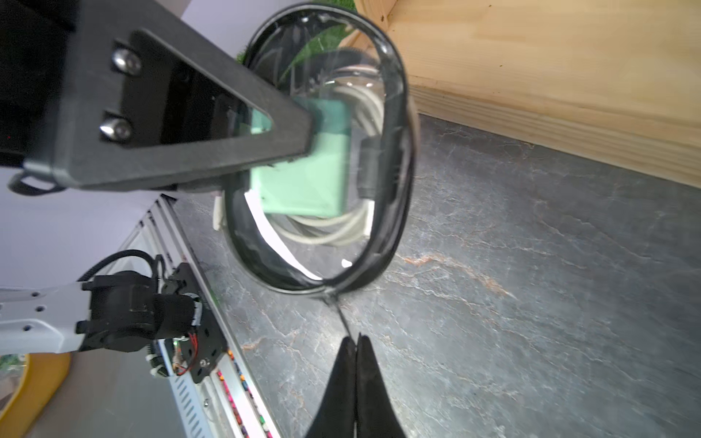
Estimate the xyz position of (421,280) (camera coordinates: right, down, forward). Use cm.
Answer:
(8.5, 7.6, 29.8)

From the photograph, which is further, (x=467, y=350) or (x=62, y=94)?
(x=467, y=350)

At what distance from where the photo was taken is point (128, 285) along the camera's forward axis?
337 millimetres

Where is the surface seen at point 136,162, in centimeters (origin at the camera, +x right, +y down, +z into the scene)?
(-6.6, -1.4, 7.5)

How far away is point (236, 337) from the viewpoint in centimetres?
37.7

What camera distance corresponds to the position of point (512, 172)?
11.63 inches

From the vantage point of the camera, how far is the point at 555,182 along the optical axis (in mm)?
275

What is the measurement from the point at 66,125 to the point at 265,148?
0.052 metres

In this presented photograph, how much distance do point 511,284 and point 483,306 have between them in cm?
3.6

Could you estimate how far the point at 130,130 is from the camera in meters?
0.074

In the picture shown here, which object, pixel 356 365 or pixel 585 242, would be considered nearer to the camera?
pixel 356 365

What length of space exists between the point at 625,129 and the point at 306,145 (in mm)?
300

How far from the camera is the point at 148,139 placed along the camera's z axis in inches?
3.15

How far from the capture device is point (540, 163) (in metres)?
0.286

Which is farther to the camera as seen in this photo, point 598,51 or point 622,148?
point 598,51

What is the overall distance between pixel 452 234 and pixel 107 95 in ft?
1.003

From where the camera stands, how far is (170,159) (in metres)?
0.080

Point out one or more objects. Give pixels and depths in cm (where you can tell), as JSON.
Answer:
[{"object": "white cable coil", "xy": [341, 231]}, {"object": "mint-green charger block", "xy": [314, 179], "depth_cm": 9.7}]
